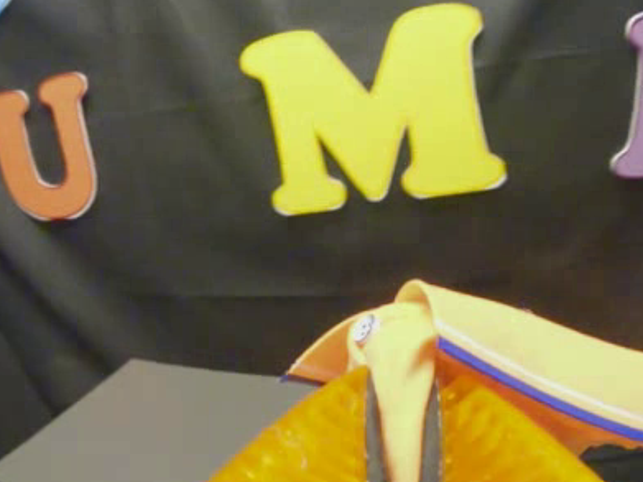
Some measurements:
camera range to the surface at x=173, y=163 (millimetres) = 848
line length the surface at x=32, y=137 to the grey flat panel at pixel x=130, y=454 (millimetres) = 744
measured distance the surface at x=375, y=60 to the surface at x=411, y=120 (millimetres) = 112
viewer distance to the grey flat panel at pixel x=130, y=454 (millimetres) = 471
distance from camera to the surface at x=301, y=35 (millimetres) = 705
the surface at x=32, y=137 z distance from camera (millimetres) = 916
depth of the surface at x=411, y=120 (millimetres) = 716
